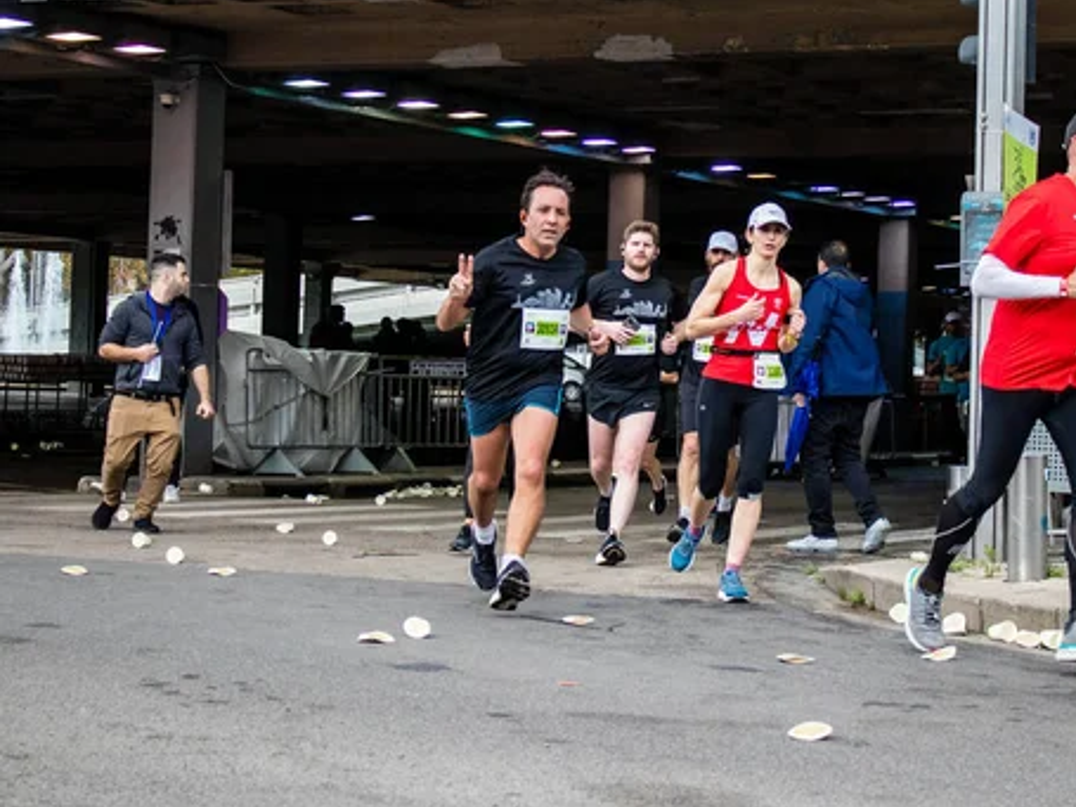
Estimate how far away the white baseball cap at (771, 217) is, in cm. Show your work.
Edge pixels: (746, 226), (791, 226)
Physical span ≈ 23.4 cm
Apparent span = 791 - 746 = 45 px
Focal length ≈ 2110 px
Distance = focal length × physical span / apparent span = 2110 × 23.4 / 45 = 1097.2 cm
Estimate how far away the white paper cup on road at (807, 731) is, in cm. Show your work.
Edge pixels: (787, 731), (833, 731)
Physical span ≈ 13.8 cm
Apparent span = 833 - 787 = 46 px
Distance = focal length × physical span / apparent span = 2110 × 13.8 / 46 = 633.0 cm
